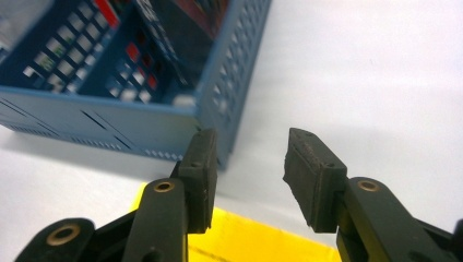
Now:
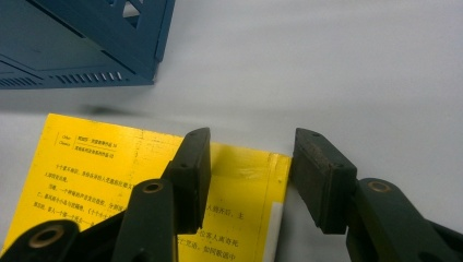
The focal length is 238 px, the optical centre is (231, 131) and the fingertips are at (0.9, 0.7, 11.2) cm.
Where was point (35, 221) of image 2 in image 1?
out of view
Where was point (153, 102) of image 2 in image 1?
[227, 186]
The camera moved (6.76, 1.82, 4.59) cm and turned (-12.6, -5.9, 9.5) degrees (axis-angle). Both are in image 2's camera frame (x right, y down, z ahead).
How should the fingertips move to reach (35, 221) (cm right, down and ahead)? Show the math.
Same point in image 1: out of view, so can't triangulate
Depth ≈ 12.9 cm
Right of the camera = (x − centre x) × depth / focal length = (35 − 231) × 12.9 / 238 = -10.6 cm
Down from the camera = (y − centre y) × depth / focal length = (221 − 131) × 12.9 / 238 = 4.9 cm
Offset = (right, down, depth) − fingertips = (-10.6, 4.9, 12.9) − (0.9, 0.7, 11.2) = (-11.5, 4.2, 1.7) cm
Between the fingers? no
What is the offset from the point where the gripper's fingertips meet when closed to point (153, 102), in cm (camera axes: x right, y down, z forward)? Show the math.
Same point in image 1: (227, 186)
Lens distortion: small
Corrected for the turn = (227, 186) rotated by (12.6, 5.9, -9.5) degrees = (256, 131)
Disparity in x = 256 − 153 = 103 px
Pixels from centre = 256 − 231 = 25 px
Depth = (focal length × move right − pixels from centre × move ahead) / disparity = (238 × 6.76 − 25 × 4.59) / 103 = (1608.88 − 114.75) / 103 = 1494.13 / 103 = 14.5 cm
Right of the camera = (x − centre x) × depth / focal length = (153 − 231) × 14.5 / 238 = -4.8 cm
Down from the camera = (y − centre y) × depth / focal length = (102 − 131) × 14.5 / 238 = -1.8 cm
Offset = (right, down, depth) − fingertips = (-4.8, -1.8, 14.5) − (0.9, 0.7, 11.2) = (-5.7, -2.5, 3.3) cm
Between the fingers? no
